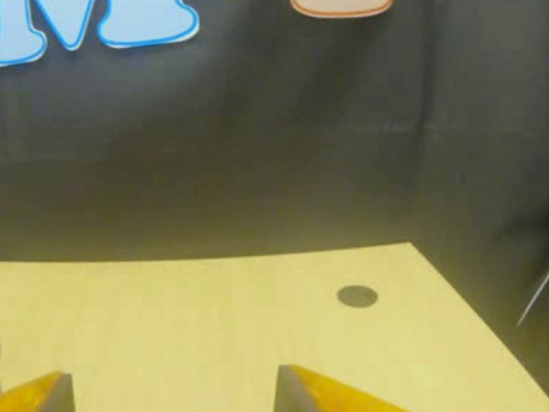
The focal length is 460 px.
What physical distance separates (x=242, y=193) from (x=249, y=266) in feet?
0.41

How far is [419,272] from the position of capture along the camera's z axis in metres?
0.65

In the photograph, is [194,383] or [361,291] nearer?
[194,383]

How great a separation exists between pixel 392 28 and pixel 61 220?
62.2 cm

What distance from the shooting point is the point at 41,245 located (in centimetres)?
69.5

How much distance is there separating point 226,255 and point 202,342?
0.25 metres

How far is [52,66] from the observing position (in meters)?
0.60

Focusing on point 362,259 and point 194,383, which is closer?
point 194,383

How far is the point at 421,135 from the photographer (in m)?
0.66

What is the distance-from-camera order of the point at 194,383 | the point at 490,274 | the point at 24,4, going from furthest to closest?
the point at 490,274 > the point at 24,4 > the point at 194,383

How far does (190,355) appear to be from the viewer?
1.521 feet

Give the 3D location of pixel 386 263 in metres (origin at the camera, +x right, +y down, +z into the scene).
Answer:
(0.175, 0.099, 0.675)

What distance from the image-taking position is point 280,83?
0.62 meters

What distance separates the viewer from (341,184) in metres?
0.69

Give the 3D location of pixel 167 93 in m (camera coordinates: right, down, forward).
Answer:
(-0.148, -0.183, 0.614)

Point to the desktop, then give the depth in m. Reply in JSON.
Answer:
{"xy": [179, 328], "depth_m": 0.513}

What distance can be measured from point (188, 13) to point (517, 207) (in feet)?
2.09

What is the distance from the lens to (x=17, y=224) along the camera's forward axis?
2.226ft
